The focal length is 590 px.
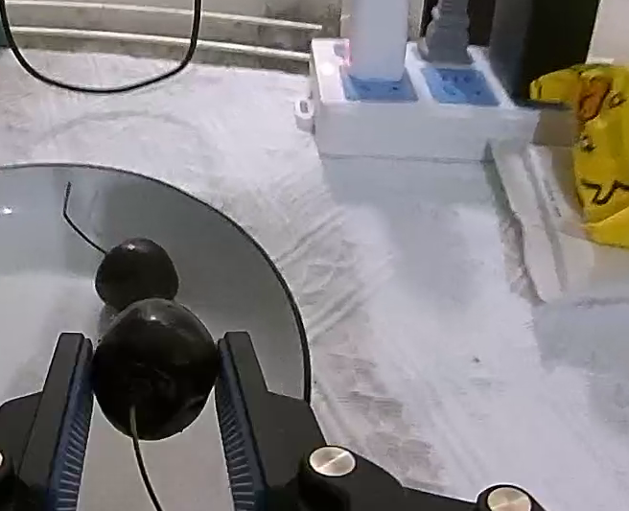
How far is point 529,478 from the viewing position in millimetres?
168

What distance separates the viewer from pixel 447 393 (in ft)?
0.616

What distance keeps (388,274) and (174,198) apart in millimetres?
84

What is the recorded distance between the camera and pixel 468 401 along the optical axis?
18.6cm

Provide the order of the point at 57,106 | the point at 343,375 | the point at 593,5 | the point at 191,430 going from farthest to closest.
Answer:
1. the point at 57,106
2. the point at 593,5
3. the point at 343,375
4. the point at 191,430

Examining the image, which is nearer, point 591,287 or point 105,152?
point 591,287

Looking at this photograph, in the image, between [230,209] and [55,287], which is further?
[230,209]

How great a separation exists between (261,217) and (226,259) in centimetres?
5.7

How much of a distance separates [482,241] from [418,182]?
42 mm

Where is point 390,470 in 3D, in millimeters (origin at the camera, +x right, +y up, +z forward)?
(25, -63, 168)

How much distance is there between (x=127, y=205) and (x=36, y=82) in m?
0.152

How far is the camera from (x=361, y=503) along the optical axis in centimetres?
7.6

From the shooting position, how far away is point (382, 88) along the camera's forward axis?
0.868 ft

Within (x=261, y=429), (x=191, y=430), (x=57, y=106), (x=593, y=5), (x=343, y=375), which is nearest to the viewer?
(x=261, y=429)

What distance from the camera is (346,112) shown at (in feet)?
0.840

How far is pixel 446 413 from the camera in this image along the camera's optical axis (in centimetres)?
18.3

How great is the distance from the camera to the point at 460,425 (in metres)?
0.180

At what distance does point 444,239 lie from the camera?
238mm

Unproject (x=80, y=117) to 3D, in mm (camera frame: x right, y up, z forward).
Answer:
(-117, 70, 276)

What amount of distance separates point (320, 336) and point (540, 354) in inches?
3.17

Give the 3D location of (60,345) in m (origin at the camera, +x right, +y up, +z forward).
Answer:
(-0.048, -0.018, 0.105)

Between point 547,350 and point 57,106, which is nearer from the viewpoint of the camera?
point 547,350

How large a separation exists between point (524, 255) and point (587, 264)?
0.083 ft
